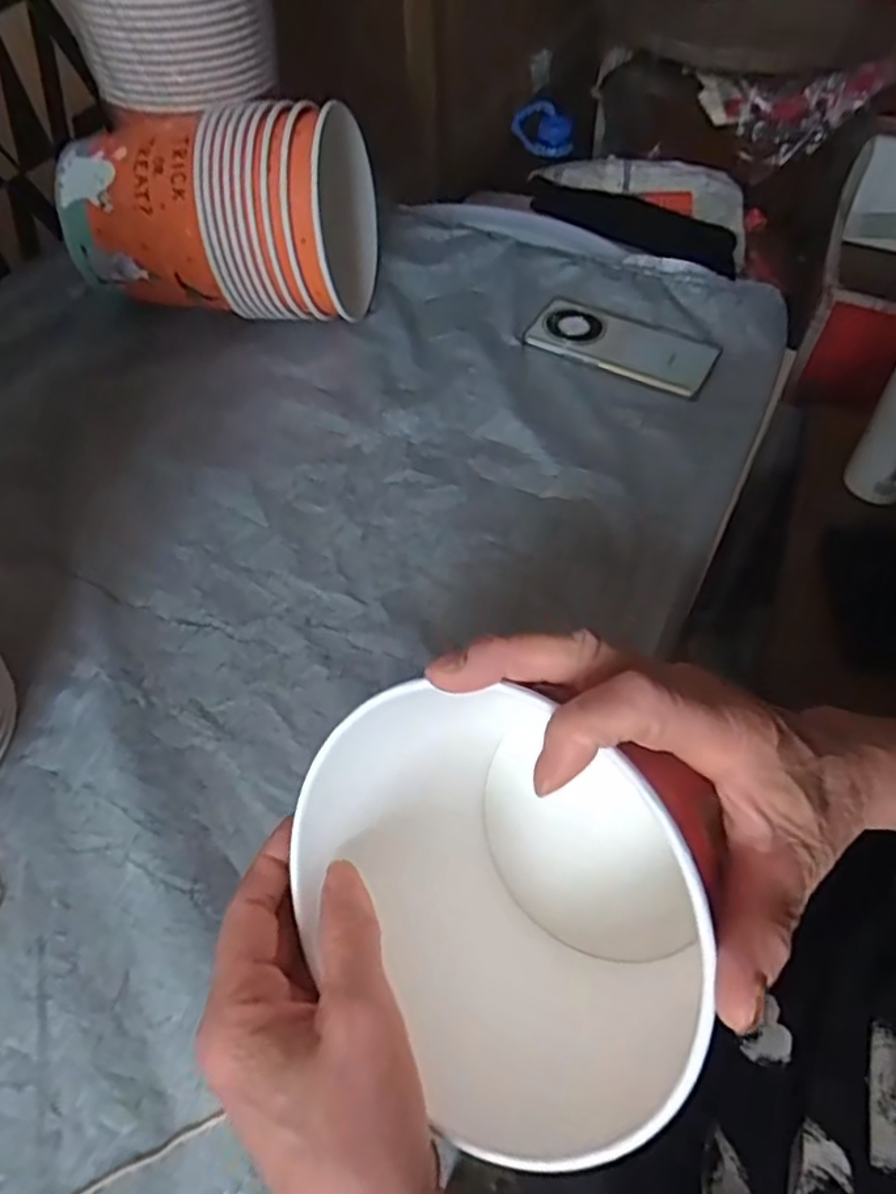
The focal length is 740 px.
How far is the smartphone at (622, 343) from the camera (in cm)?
66.1
